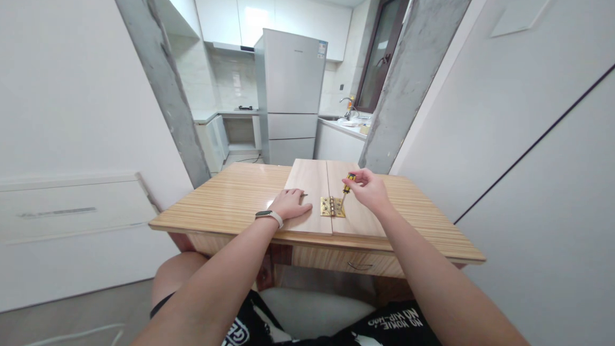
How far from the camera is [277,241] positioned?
17.69 inches

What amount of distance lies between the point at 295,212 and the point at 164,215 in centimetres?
38.1

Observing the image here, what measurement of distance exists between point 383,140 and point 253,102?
2.36 m

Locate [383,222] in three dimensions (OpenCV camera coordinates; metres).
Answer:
(0.156, 0.131, 0.345)

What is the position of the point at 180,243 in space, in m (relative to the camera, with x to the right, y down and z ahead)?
(-0.403, 0.294, 0.559)

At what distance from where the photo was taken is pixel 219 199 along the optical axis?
57.3 cm

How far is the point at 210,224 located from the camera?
18.39 inches

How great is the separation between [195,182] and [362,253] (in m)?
0.65

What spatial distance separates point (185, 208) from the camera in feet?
1.71

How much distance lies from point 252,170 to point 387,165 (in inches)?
28.37

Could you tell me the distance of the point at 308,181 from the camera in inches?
26.87

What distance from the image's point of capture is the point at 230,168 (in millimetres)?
791

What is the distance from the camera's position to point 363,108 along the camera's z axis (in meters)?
2.15

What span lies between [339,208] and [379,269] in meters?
0.24

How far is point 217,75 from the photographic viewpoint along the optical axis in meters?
2.26

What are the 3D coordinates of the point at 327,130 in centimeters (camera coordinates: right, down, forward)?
(21.1, -58.0, 166.5)

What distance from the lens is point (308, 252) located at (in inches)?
18.84
